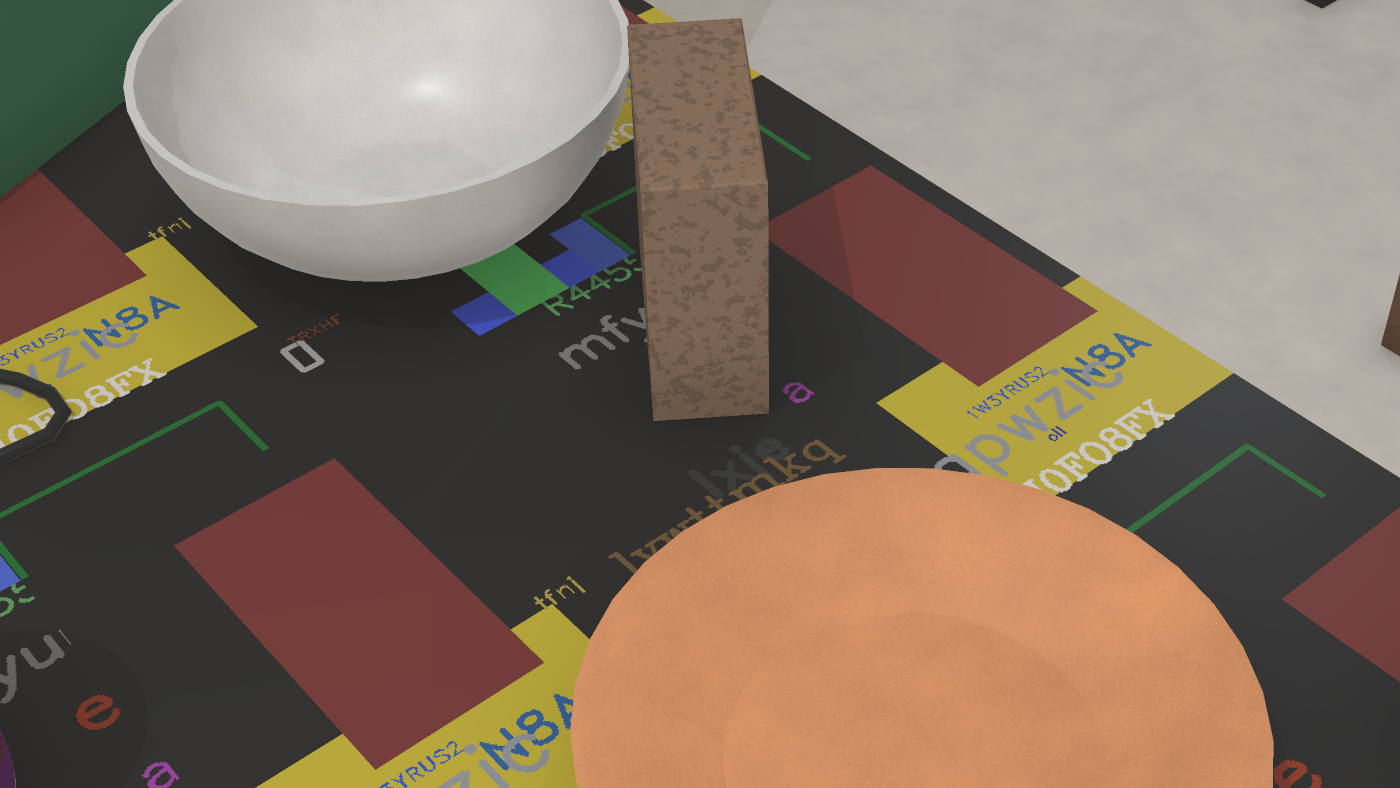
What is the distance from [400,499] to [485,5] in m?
0.212

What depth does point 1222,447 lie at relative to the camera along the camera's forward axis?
1.982 ft

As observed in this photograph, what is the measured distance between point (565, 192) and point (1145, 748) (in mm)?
252

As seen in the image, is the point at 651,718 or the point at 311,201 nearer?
the point at 651,718

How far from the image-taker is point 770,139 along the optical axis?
0.725 metres

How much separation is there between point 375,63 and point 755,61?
172.4 centimetres

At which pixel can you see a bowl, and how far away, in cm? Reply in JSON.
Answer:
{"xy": [377, 123], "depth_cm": 72.7}

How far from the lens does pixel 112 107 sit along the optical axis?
747mm

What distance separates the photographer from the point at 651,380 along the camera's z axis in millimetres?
606

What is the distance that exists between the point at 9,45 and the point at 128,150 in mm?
58

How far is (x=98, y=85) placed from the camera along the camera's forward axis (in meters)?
0.737

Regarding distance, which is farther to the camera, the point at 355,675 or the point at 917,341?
the point at 917,341

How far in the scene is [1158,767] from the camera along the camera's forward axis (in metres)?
0.508

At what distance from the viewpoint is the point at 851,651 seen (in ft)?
1.787

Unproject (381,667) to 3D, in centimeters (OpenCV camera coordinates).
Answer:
(-8.6, 7.4, 55.0)

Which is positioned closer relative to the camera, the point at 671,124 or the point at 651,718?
the point at 651,718

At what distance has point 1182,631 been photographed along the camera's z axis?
1.733ft

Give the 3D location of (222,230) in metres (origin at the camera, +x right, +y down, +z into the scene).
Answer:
(-0.148, -0.051, 0.632)
